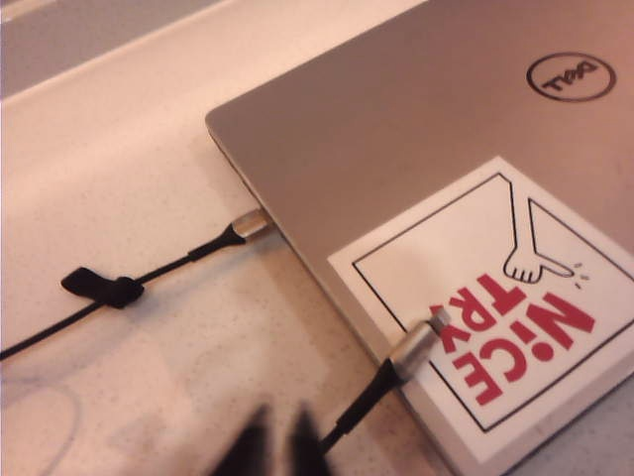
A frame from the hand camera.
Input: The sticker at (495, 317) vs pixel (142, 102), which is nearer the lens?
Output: The sticker at (495, 317)
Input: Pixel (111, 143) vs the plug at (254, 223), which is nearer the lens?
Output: The plug at (254, 223)
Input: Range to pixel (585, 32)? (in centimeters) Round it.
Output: Around 24 centimeters
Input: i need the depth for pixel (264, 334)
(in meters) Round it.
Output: Around 0.19 meters
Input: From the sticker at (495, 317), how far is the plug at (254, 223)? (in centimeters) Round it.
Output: Around 11 centimeters
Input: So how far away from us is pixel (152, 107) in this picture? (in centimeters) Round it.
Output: Around 31 centimeters
